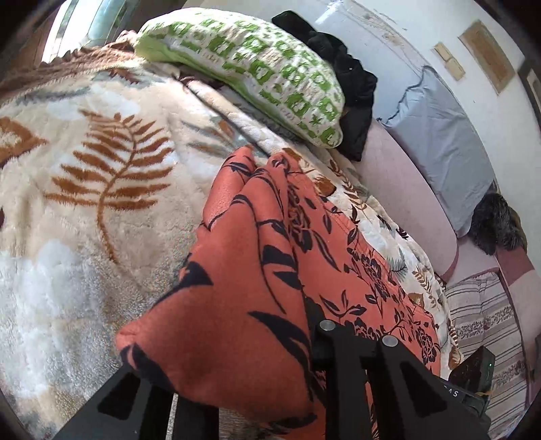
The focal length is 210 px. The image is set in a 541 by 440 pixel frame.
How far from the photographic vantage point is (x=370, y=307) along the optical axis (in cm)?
20.0

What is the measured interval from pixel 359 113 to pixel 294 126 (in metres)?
0.25

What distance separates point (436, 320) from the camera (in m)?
0.41

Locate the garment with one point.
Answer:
[264,257]

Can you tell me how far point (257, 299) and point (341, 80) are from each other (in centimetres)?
58.3

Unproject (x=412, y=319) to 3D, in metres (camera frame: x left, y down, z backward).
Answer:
(-0.246, 0.150, -0.274)

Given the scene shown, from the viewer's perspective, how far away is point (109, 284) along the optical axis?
85mm

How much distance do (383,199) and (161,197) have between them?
1.853 ft

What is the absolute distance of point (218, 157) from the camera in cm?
22.5

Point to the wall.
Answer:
(490, 101)

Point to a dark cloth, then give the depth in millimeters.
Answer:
(348, 87), 428 millimeters

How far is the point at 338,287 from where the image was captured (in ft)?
0.60

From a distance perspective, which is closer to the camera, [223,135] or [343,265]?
[343,265]

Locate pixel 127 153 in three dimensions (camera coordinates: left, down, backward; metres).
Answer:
(0.129, -0.072, -0.145)

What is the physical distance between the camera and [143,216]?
0.13 meters

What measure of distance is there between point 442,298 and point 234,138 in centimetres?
88.9

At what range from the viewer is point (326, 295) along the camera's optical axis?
0.546 ft

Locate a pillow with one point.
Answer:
[243,67]

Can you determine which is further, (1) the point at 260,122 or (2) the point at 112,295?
(1) the point at 260,122

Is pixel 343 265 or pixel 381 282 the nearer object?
pixel 343 265

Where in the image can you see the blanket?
[85,189]

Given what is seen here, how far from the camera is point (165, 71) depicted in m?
0.27
